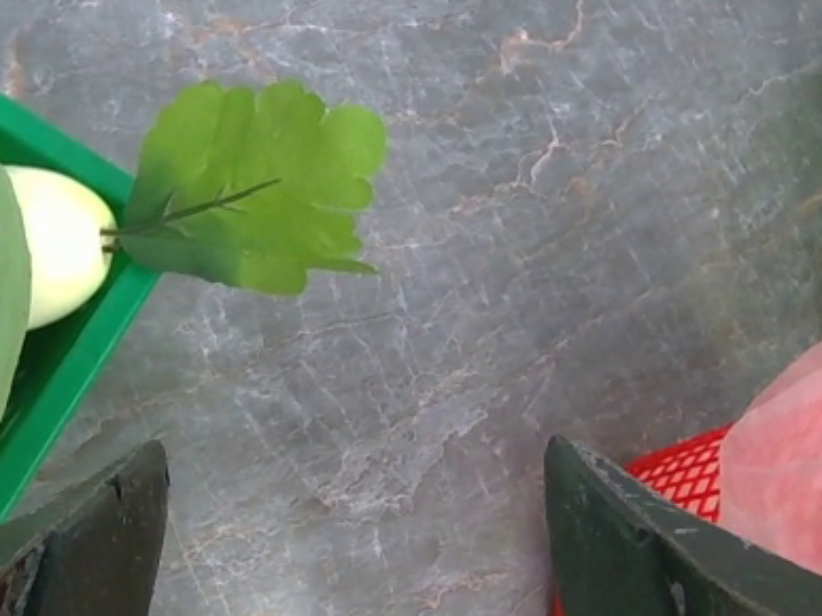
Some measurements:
* **the red basket at 680,472 from gripper fingertips:** 25 centimeters
